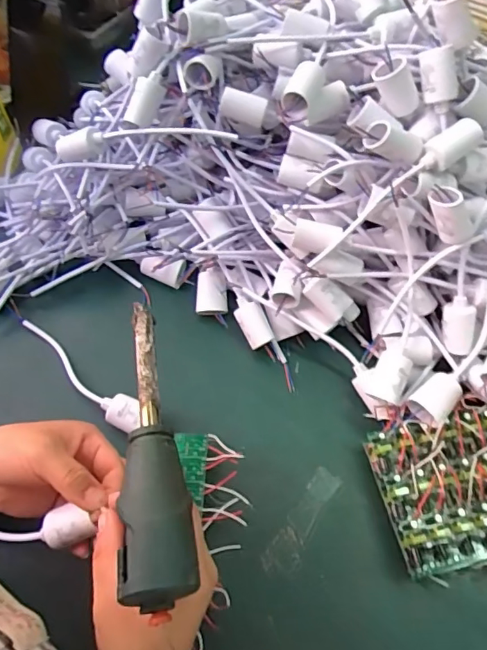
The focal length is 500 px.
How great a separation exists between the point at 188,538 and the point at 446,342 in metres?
0.316

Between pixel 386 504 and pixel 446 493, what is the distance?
49mm

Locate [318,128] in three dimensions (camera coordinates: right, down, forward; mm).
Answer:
(73, -191, 477)

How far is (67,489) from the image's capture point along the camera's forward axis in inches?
13.51

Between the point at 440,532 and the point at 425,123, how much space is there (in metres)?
0.346

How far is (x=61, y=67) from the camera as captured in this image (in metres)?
0.862

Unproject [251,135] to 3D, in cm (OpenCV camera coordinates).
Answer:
(0.8, -19.3, 49.8)

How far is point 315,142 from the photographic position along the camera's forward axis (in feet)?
1.504

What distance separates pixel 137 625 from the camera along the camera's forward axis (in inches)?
11.75

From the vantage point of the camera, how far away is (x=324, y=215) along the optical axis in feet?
1.585

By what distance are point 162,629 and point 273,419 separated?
22.1 cm

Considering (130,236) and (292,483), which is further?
(130,236)

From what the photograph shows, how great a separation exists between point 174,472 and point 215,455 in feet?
0.552

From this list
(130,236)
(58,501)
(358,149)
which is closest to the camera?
(58,501)

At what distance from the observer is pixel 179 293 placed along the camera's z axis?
54.6 cm

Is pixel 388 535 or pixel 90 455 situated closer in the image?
pixel 90 455

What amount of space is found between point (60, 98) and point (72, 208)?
60.0 cm

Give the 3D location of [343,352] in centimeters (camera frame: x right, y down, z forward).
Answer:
(9.7, 2.6, 49.4)

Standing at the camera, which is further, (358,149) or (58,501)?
(358,149)

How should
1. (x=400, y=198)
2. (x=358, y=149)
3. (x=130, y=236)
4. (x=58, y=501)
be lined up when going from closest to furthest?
(x=58, y=501) → (x=400, y=198) → (x=358, y=149) → (x=130, y=236)

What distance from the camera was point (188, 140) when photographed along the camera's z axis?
20.17 inches

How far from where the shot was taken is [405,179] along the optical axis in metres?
0.420

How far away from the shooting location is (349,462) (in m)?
0.470
